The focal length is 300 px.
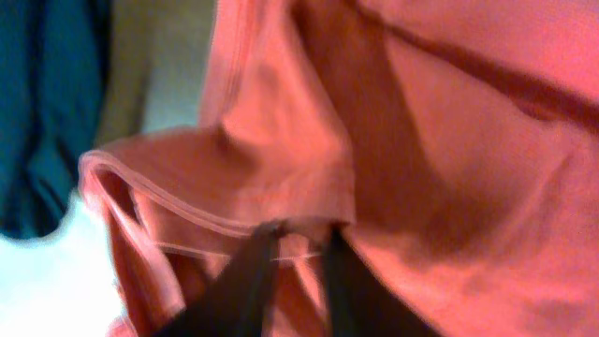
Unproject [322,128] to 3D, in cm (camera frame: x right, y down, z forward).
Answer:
(0.9, -1.4, 11.0)

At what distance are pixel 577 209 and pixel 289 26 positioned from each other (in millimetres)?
114

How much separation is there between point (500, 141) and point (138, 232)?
0.13m

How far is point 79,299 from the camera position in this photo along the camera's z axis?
25.1cm

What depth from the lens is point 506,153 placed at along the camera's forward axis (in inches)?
3.90

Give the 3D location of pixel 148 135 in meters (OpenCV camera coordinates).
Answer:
(-0.087, -0.019, 0.177)

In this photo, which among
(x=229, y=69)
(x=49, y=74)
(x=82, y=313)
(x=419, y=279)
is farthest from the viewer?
(x=82, y=313)

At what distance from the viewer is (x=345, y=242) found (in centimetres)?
8.0

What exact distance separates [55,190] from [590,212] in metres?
0.26

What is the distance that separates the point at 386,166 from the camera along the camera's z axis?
11.8cm

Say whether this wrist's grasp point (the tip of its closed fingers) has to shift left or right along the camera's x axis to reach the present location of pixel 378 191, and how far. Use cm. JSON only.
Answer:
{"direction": "right", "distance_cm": 3.2}

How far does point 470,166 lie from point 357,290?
0.07 meters

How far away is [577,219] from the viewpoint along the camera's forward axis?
0.09 m

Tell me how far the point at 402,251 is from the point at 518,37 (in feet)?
0.26

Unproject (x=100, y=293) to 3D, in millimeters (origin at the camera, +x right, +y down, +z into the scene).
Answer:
(-153, 98, 234)

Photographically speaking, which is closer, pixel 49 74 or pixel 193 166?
pixel 193 166

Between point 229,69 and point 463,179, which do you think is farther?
point 229,69

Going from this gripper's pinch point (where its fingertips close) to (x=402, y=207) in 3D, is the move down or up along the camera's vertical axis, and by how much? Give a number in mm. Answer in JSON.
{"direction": "up", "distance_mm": 19}

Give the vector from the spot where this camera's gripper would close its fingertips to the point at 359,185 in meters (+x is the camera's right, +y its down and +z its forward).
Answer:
(0.025, -0.027, 0.026)

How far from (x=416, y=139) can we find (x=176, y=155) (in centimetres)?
9.1

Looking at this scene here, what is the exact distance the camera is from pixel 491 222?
104 millimetres

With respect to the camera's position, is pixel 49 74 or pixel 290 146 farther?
pixel 49 74

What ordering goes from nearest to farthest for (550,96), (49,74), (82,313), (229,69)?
1. (550,96)
2. (229,69)
3. (49,74)
4. (82,313)

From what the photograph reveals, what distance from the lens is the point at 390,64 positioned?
0.11 meters

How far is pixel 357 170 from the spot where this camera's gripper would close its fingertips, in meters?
0.05

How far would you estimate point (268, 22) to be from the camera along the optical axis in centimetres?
12.3

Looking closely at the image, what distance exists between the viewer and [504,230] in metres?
0.10
